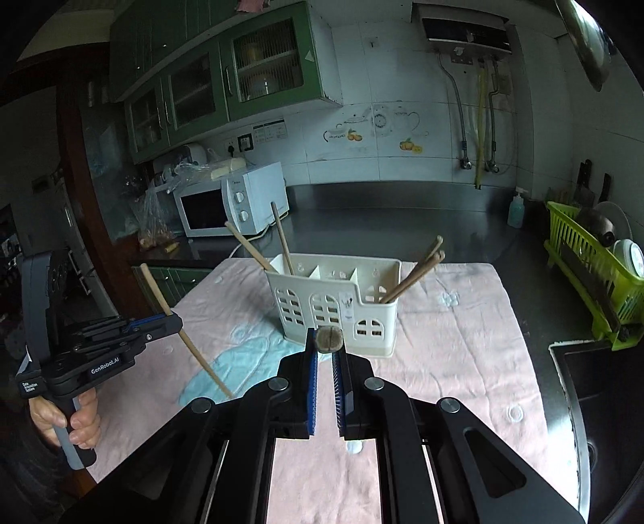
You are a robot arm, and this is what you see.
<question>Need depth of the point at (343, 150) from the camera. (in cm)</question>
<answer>100.3</answer>
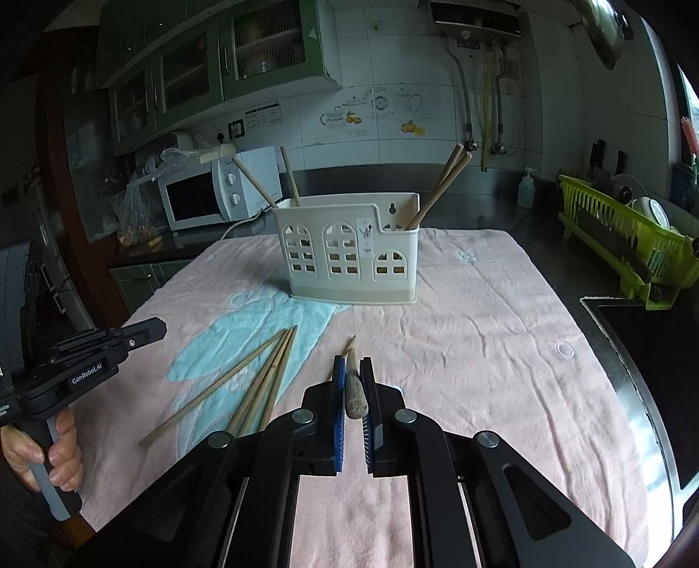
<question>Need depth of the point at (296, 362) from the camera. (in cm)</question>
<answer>30.3</answer>
